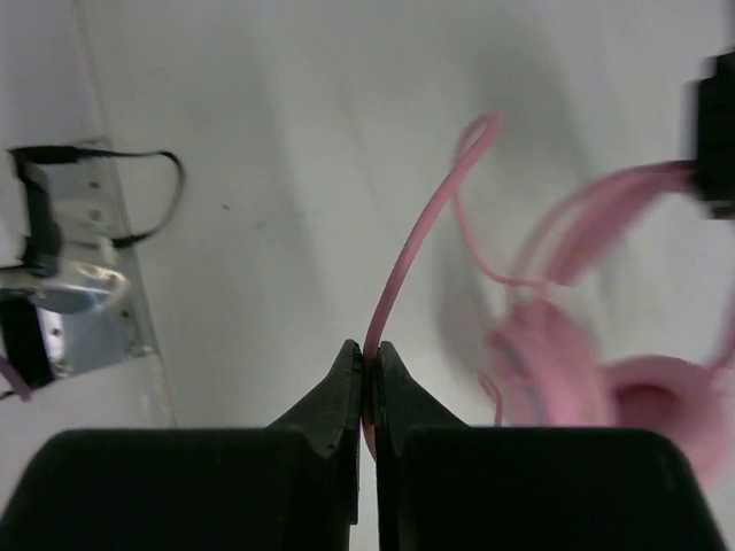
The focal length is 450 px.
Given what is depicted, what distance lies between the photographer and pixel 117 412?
1.278 ft

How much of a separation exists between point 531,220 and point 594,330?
0.120 meters

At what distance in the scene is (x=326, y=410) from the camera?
3.36 inches

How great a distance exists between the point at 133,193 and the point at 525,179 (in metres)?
0.366

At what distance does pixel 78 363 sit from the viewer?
0.386m

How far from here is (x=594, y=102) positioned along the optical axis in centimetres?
44.3

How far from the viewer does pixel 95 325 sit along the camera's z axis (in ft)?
1.273

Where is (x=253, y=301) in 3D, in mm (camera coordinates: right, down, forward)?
(-109, 21, 410)

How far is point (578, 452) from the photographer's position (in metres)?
0.033

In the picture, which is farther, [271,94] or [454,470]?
[271,94]

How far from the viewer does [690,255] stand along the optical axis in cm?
43.9

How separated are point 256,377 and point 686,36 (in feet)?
1.779

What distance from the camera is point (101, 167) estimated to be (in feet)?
1.329

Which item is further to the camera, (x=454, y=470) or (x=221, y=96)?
(x=221, y=96)

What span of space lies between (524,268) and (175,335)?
32.7 centimetres

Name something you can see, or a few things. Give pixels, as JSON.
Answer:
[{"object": "pink cable", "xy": [419, 230]}]

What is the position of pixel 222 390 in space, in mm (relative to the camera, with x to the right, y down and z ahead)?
(-135, 100, 402)
